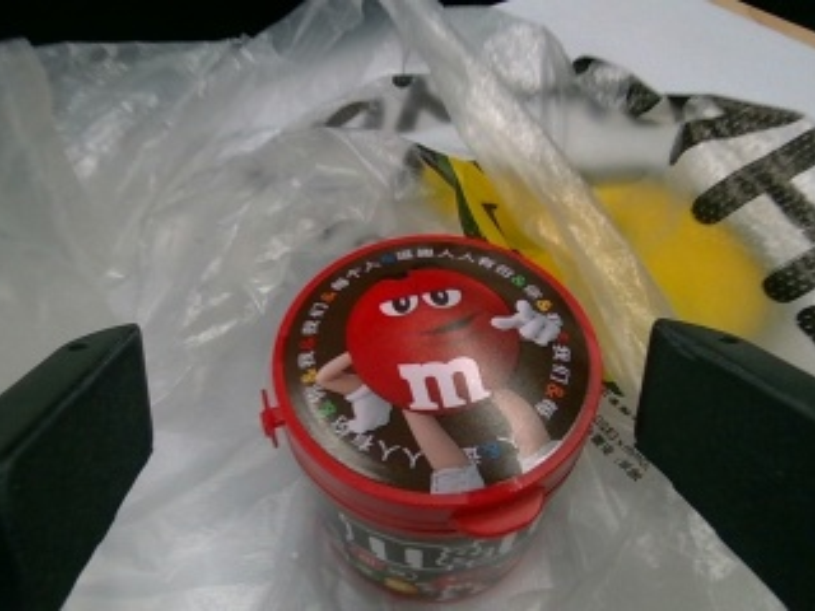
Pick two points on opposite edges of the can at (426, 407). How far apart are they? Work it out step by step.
Physical span: about 6.2 cm
Opposite edges: (281, 326), (561, 483)
Span in pixels = sqrt((561 - 281)^2 + (483 - 326)^2) = 321 px
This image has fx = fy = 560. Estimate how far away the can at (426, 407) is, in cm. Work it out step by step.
Depth = focal length * physical span / span in pixels = 560 * 6.2 / 321 = 10.8 cm
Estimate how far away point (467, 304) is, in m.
0.113
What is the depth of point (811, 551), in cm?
6.2
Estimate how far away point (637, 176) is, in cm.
11.4
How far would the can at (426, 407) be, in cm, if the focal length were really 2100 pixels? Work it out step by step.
Depth = focal length * physical span / span in pixels = 2100 * 6.2 / 321 = 40.6 cm
